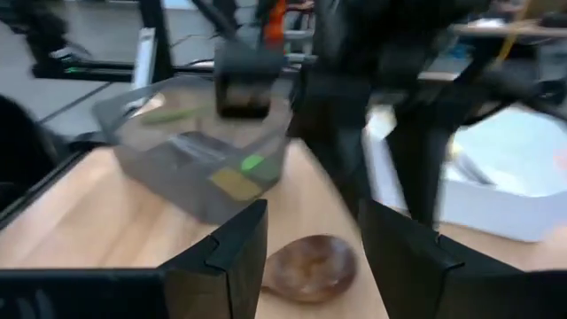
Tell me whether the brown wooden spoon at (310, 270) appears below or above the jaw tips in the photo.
below
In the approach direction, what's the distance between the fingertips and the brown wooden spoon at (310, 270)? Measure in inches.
roughly 2.9 in
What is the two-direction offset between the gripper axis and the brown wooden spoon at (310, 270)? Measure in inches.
0.3 in to the right, then 3.7 in down
